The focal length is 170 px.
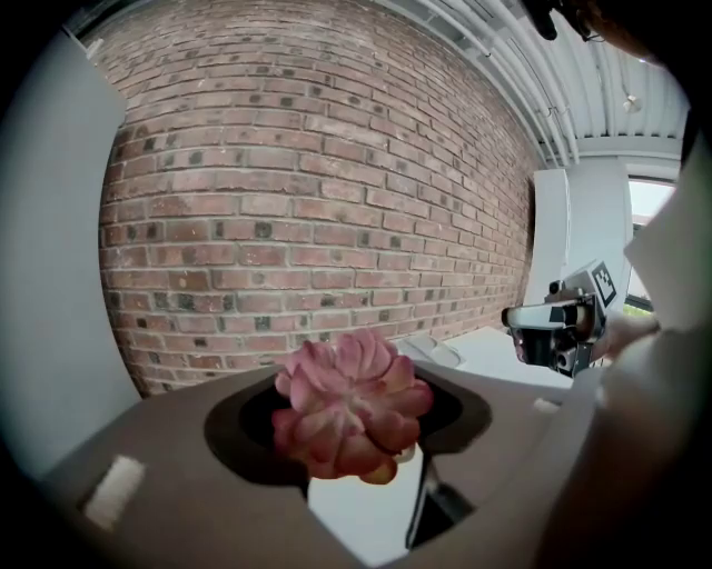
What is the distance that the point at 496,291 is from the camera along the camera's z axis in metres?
0.853

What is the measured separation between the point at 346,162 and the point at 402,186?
184 mm

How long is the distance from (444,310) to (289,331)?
1.980 ft

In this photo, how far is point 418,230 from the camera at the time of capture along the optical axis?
1.696ft

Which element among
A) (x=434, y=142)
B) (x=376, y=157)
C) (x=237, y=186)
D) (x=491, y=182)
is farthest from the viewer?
(x=491, y=182)

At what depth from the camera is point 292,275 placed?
1.313ft

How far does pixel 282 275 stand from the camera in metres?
0.391

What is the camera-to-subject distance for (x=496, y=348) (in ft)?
2.082

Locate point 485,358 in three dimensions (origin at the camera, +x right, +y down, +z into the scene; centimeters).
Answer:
(55.2, 31.9, 56.7)

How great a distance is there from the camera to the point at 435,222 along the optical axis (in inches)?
21.31

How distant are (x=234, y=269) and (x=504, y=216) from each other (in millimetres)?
1275

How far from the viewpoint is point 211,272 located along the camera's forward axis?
32.4 centimetres

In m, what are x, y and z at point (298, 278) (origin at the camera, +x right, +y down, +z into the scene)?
(-0.140, -0.012, 0.408)

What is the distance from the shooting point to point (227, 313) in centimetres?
35.6

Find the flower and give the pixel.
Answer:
[347, 402]

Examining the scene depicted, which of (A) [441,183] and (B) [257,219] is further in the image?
(A) [441,183]

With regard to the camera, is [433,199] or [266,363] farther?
[433,199]

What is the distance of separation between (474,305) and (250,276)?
0.965 metres
